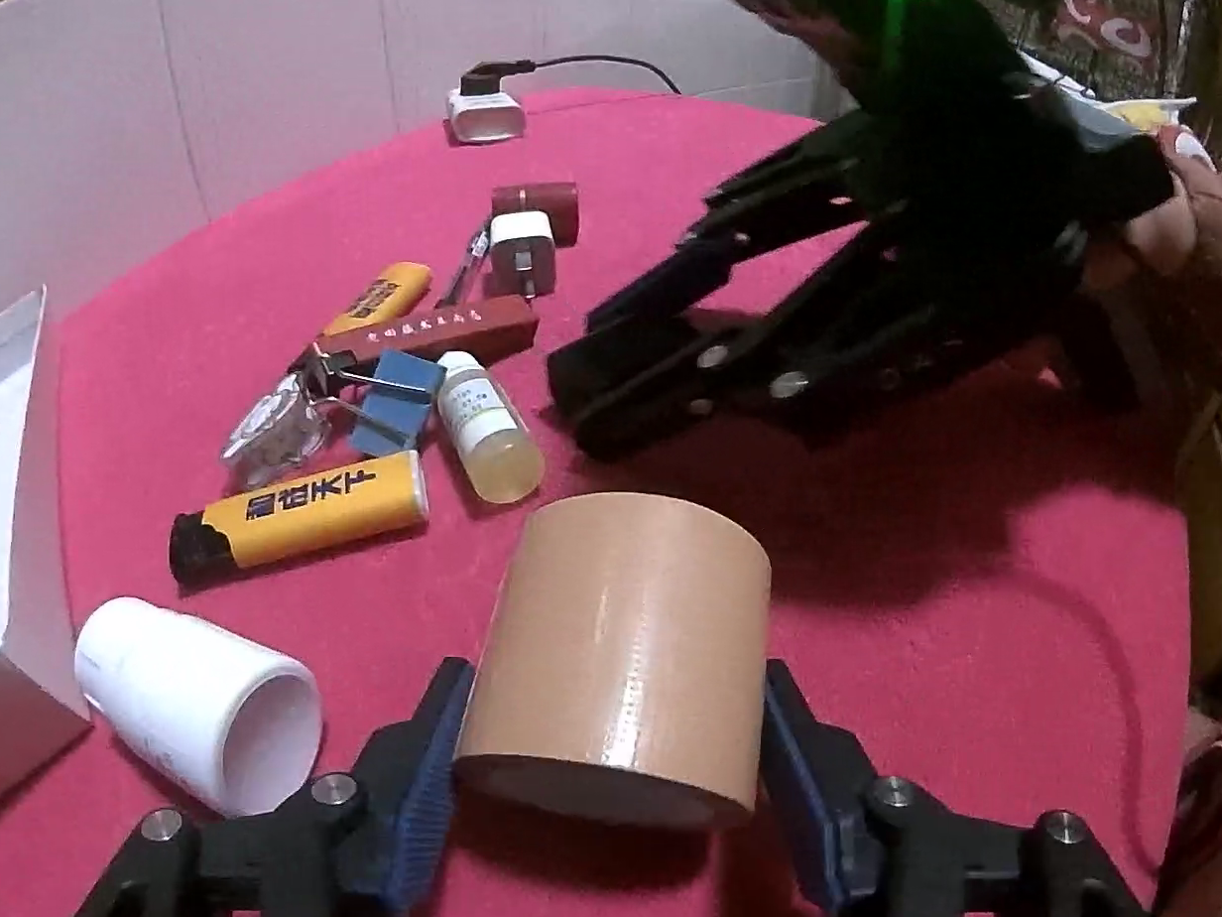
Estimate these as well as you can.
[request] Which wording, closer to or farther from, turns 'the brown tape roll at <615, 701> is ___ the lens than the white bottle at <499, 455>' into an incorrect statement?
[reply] farther from
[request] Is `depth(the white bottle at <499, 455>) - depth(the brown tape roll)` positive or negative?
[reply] positive
